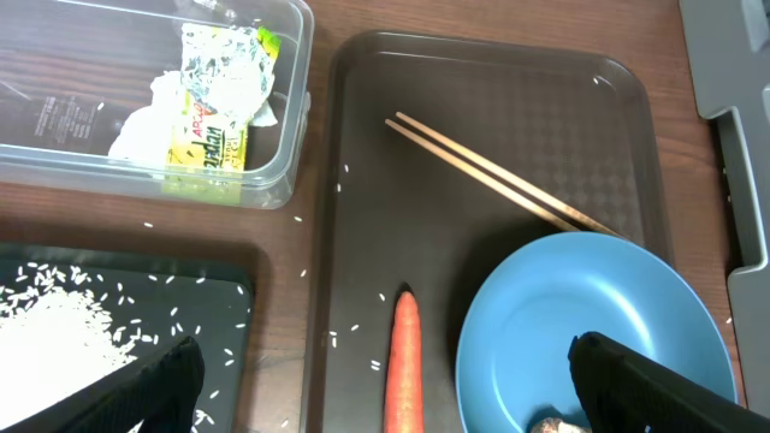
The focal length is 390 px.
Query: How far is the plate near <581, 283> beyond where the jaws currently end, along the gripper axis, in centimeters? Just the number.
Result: 18.9
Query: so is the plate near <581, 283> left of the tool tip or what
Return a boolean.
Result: False
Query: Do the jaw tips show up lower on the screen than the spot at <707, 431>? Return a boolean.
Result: False
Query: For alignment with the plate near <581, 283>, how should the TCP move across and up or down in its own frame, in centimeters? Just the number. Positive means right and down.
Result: (15.7, 11.4)
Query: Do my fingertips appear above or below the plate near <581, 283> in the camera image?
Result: Below
